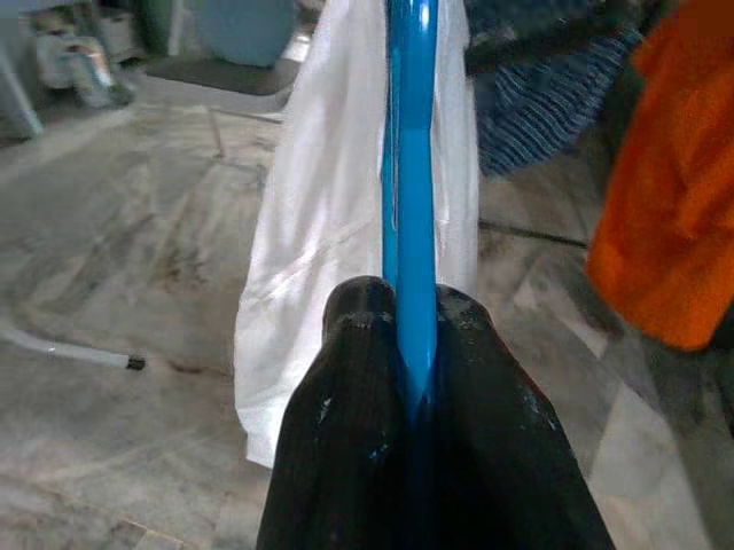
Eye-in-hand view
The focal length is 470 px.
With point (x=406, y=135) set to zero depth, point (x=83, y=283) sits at 98.9 cm.
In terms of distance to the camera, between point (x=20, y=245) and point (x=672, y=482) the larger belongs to point (x=20, y=245).
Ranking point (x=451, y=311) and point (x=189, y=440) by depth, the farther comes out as point (x=189, y=440).
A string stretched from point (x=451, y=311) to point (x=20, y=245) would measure 139.6 cm.
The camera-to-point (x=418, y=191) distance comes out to 8.7 cm.
